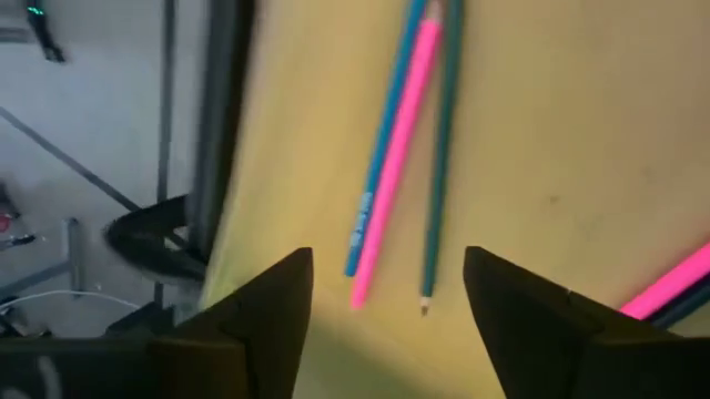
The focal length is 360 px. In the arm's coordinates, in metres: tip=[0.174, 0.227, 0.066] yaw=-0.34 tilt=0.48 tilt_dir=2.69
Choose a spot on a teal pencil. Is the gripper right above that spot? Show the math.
Teal pencil: at (457, 32)
Spot straight below the gripper: (452, 200)
Offset right in the image ≈ -0.002 m
Offset up in the image ≈ 0.075 m
Image right, in the arm's axes = (cos(yaw), sin(yaw)) = (cos(-0.34), sin(-0.34)) = (0.943, -0.333)
Image up, in the arm's axes = (-sin(yaw), cos(yaw)) = (0.333, 0.943)
Move = offset right · image right + offset up · image up = -0.002 · (0.943, -0.333) + 0.075 · (0.333, 0.943) = (0.023, 0.071) m
Target = tip + move = (0.174, 0.227) + (0.023, 0.071) = (0.197, 0.298) m
Distance to move = √(0.023² + 0.071²) = 0.075 m
Lined up (within 0.02 m)? 0.075 ≥ 0.02, so no
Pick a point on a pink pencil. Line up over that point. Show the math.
Pink pencil: at (429, 28)
Spot straight below the gripper: (452, 200)
Offset right in the image ≈ -0.013 m
Offset up in the image ≈ 0.077 m
Image right, in the arm's axes = (cos(yaw), sin(yaw)) = (cos(-0.34), sin(-0.34)) = (0.943, -0.333)
Image up, in the arm's axes = (-sin(yaw), cos(yaw)) = (0.333, 0.943)
Move = offset right · image right + offset up · image up = -0.013 · (0.943, -0.333) + 0.077 · (0.333, 0.943) = (0.013, 0.077) m
Target = tip + move = (0.174, 0.227) + (0.013, 0.077) = (0.187, 0.304) m
Distance to move = √(0.013² + 0.077²) = 0.078 m
Lined up before moving (within 0.02 m)? 0.078 ≥ 0.02, so no
